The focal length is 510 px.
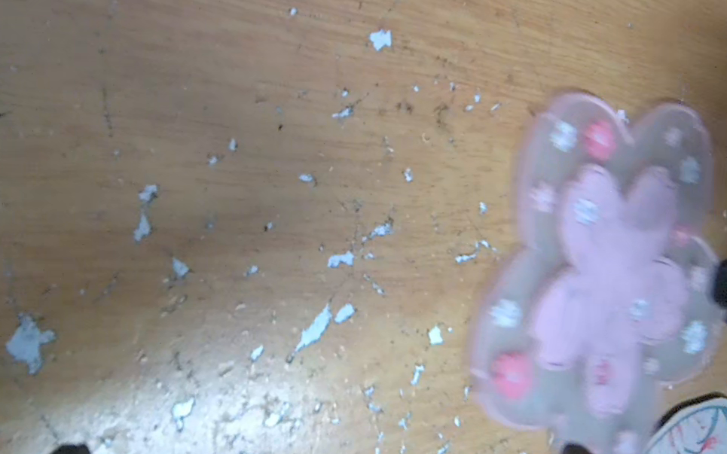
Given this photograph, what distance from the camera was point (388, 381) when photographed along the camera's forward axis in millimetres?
167

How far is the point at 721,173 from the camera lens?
26.4 centimetres

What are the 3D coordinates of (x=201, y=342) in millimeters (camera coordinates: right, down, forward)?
(-43, 28, 130)

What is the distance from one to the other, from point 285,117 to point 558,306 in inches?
5.23

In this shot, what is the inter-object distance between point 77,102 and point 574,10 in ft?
0.565

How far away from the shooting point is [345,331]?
6.11 inches

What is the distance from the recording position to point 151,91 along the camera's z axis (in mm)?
113

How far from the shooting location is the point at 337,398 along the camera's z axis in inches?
6.20

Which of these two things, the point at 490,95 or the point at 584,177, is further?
the point at 584,177

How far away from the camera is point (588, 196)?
210mm

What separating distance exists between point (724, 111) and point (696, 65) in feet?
0.105

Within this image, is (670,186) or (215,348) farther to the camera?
(670,186)

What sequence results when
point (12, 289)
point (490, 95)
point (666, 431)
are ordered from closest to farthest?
point (12, 289), point (490, 95), point (666, 431)

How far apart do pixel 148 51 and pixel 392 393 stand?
0.121m

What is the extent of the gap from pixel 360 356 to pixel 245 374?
37mm

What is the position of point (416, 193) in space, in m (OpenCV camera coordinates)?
(0.016, -0.010, 0.162)

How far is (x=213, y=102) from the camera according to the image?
122mm

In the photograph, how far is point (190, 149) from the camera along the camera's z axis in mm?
120

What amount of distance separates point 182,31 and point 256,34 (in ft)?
0.063

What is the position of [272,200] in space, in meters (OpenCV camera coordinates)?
(-0.025, -0.007, 0.135)

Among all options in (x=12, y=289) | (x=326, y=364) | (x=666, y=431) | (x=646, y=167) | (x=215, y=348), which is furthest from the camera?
(x=666, y=431)

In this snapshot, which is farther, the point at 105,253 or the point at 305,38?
the point at 305,38

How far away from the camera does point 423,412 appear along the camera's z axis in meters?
0.178
